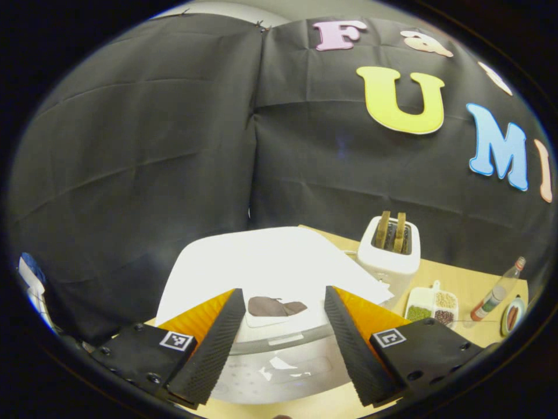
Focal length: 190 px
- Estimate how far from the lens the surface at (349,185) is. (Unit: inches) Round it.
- 25 inches
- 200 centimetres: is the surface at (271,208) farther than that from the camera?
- No
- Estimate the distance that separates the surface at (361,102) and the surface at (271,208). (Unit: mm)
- 640 millimetres
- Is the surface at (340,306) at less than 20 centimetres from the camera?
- Yes
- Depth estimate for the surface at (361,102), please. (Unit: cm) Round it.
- 49 centimetres
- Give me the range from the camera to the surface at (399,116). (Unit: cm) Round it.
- 42 centimetres
